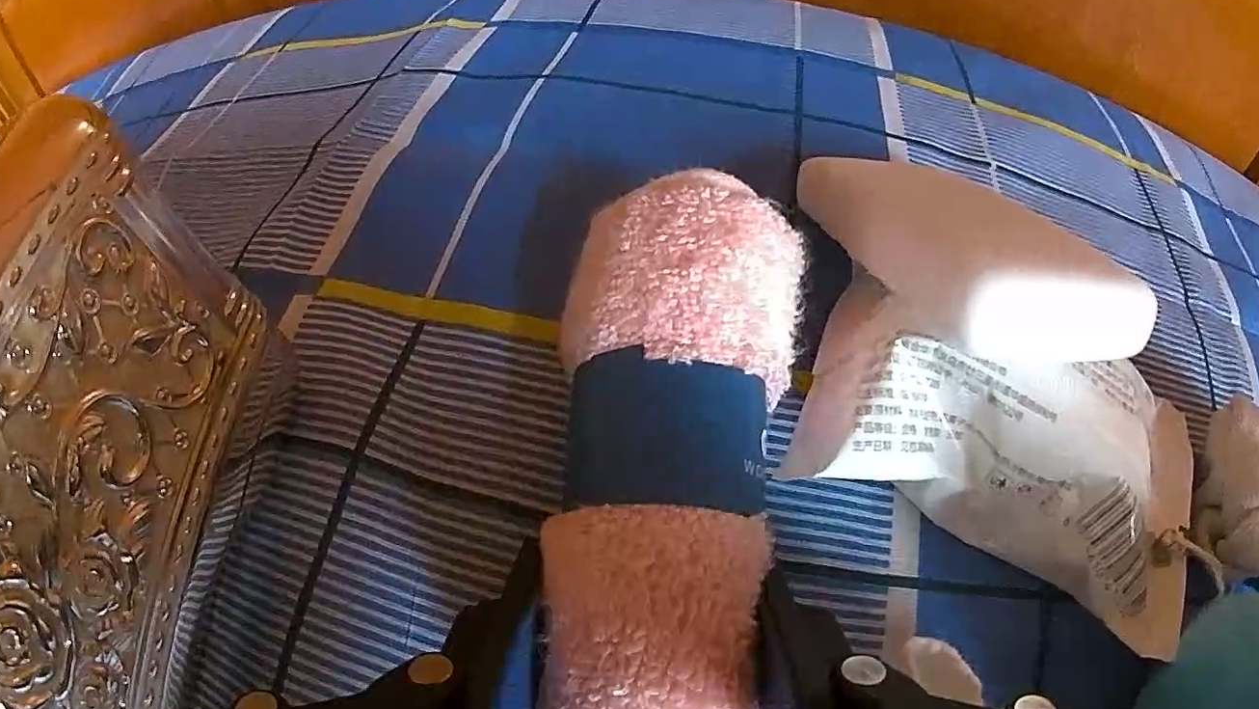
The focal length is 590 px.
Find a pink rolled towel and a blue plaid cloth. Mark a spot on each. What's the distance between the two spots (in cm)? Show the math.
Pink rolled towel: pixel (668, 479), depth: about 10.5 cm
Blue plaid cloth: pixel (485, 190), depth: about 17.3 cm
Difference in the image plane: about 9.7 cm
Depth difference = 17.3 - 10.5 = 6.8 cm
Distance = sqrt(difference in the image plane^2 + depth difference^2) = sqrt(9.7^2 + 6.8^2) = 11.8 cm
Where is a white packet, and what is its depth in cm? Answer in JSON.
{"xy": [977, 383], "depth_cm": 10.8}
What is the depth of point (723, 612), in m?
0.10
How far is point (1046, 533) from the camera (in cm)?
11.0
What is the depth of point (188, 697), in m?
0.10
